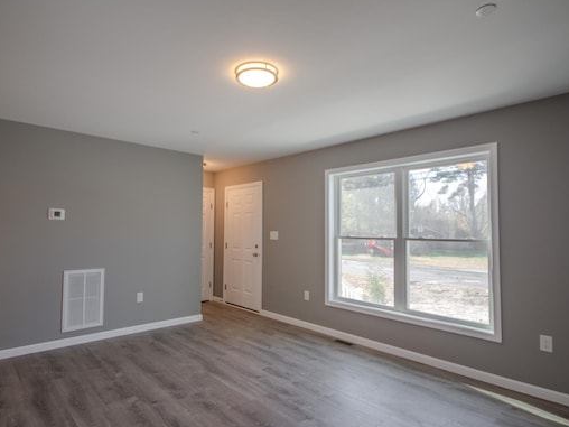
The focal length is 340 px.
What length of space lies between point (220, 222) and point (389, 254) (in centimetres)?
338

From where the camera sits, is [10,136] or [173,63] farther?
[10,136]

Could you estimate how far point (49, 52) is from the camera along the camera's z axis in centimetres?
211

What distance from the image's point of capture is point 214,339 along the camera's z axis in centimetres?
418

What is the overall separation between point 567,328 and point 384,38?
2681 millimetres

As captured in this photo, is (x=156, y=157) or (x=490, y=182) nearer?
(x=490, y=182)

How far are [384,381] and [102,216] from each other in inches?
145

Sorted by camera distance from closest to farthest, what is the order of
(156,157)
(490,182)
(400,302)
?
(490,182) < (400,302) < (156,157)

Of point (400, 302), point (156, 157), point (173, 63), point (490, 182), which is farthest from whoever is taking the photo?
point (156, 157)

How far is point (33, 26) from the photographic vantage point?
1.83 meters

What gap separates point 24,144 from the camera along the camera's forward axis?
352cm

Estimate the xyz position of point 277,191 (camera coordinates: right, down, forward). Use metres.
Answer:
(-0.13, -0.36, 5.31)

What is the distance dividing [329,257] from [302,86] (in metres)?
2.51

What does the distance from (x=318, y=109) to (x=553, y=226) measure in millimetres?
2214

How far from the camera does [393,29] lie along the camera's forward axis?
199cm

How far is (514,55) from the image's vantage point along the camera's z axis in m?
2.31

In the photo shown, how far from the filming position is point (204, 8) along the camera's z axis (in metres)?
1.73

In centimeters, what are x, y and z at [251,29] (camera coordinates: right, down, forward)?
(-20, -107, 194)

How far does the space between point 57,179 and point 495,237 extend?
183 inches

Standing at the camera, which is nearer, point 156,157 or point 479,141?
point 479,141

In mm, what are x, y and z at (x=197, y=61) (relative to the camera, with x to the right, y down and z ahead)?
(-602, -1048, 2263)

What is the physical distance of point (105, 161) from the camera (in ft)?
13.7

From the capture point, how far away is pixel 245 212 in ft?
19.1
